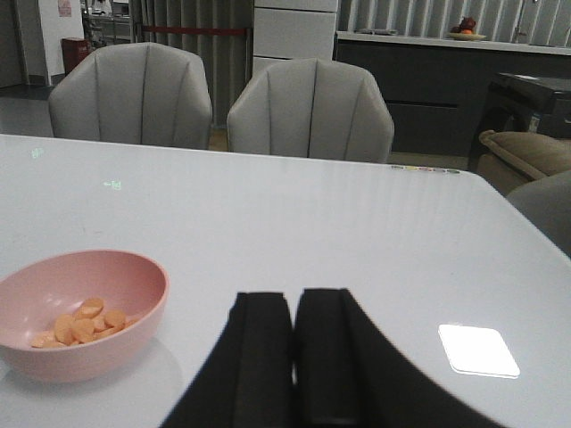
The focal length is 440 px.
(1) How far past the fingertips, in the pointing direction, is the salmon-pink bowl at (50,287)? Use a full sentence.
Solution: Only counting the approach direction, the salmon-pink bowl is forward of the fingertip plane by 8.9 inches.
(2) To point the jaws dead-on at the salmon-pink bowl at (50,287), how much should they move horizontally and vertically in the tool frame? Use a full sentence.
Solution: Aligning the claw with the salmon-pink bowl at (50,287) in gripper coordinates takes 7.9 inches left and 5.0 inches down.
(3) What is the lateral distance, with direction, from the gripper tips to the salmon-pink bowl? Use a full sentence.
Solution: Taken left-right from the claw, the salmon-pink bowl is located 7.9 inches left.
